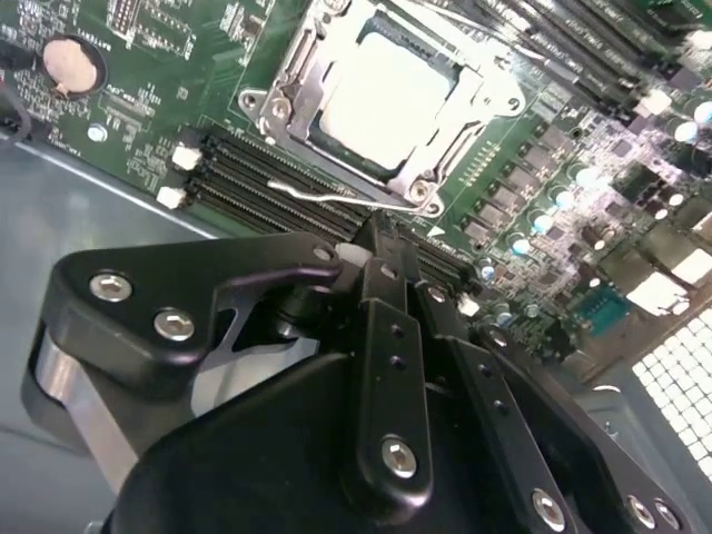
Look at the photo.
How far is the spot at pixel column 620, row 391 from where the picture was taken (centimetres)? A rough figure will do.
21
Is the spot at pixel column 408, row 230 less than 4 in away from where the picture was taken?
No.
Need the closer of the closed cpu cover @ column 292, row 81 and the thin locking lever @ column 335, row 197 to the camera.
closed cpu cover
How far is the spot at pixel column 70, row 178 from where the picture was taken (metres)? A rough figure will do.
0.19
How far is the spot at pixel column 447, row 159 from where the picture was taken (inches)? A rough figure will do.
7
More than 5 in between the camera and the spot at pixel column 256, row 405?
No.
